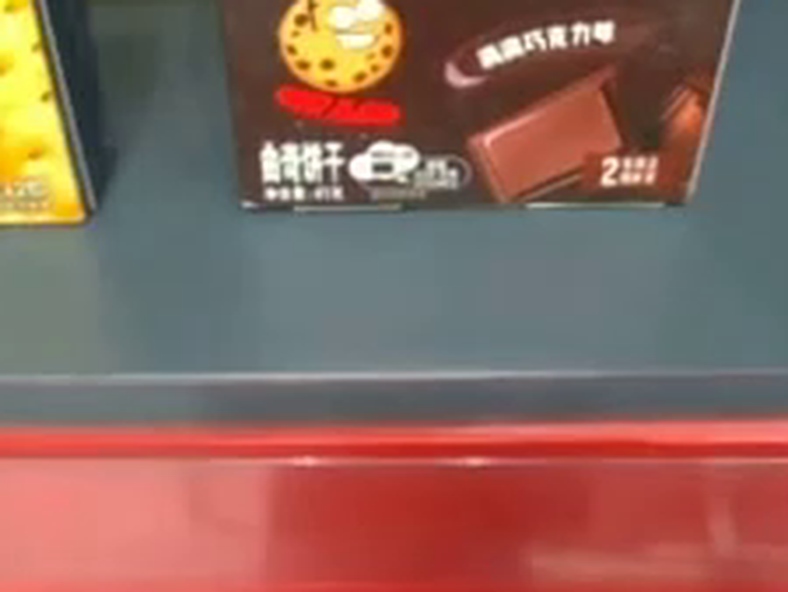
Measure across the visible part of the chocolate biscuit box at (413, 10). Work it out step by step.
Physical size ~ 8.5 cm
Opposite edges: (222, 10), (737, 10)
Size in pixels = 737 - 222 = 515 px
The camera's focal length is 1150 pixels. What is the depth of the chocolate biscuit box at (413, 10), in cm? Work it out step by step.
Depth = focal length * physical size / size in pixels = 1150 * 8.5 / 515 = 19.0 cm
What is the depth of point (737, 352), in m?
0.195
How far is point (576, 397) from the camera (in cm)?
18.6
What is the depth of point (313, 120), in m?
0.201
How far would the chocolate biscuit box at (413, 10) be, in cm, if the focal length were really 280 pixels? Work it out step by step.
Depth = focal length * physical size / size in pixels = 280 * 8.5 / 515 = 4.6 cm
